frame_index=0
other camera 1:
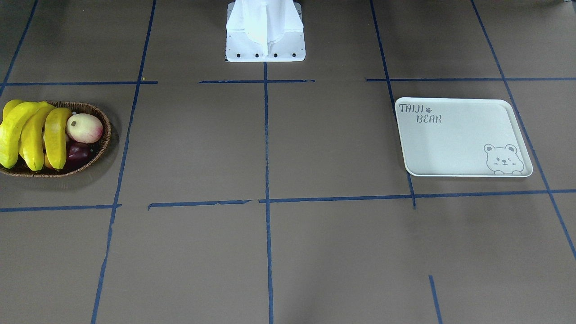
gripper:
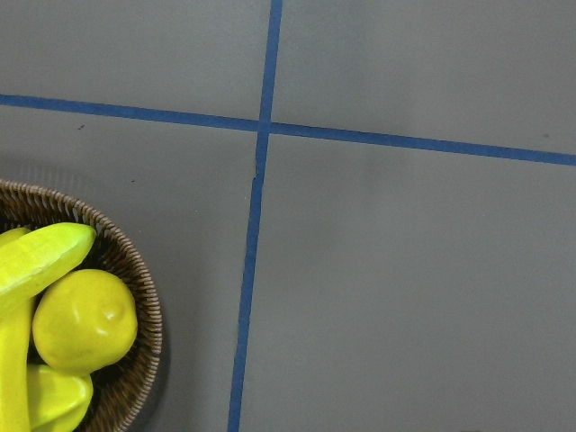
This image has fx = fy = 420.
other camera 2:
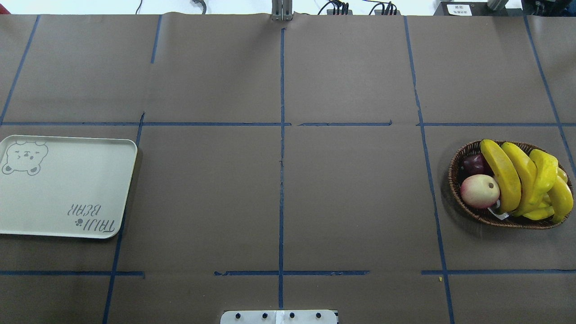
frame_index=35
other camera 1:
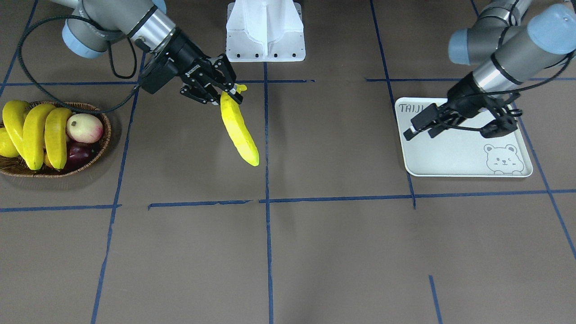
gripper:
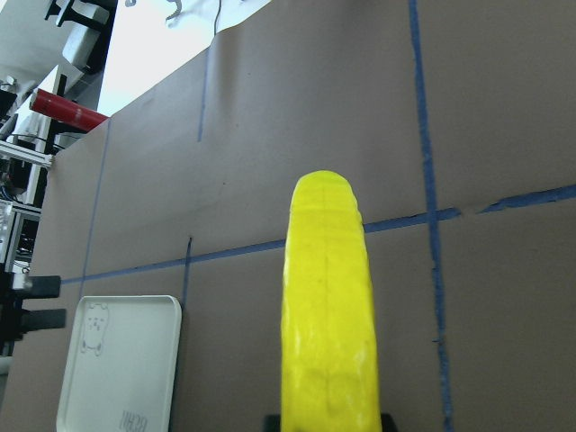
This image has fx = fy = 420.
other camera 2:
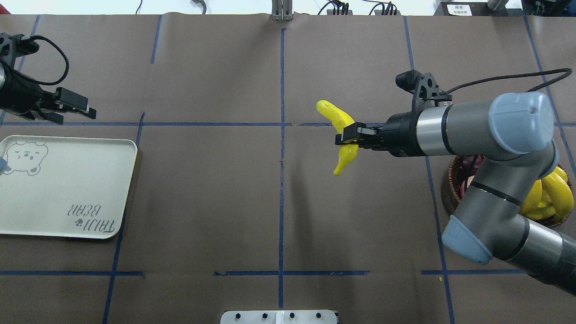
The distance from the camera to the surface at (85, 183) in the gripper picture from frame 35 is 105 centimetres.
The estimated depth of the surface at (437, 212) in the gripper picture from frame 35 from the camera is 39 centimetres.
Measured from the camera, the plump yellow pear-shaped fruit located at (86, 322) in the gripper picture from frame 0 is 29 centimetres away.
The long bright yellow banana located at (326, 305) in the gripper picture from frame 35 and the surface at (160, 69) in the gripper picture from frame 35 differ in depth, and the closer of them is the long bright yellow banana located at (326, 305) in the gripper picture from frame 35.
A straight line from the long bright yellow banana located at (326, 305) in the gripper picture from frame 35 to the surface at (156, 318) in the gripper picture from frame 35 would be 62 centimetres long.
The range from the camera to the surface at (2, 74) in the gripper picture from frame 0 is 36 centimetres.
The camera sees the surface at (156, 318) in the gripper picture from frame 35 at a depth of 68 centimetres.
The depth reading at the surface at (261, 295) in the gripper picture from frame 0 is 37 centimetres.
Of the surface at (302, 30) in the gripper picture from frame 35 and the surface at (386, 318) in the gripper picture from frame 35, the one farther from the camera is the surface at (302, 30) in the gripper picture from frame 35.
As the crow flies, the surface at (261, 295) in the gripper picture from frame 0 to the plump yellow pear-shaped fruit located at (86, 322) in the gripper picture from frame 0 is 14 centimetres.
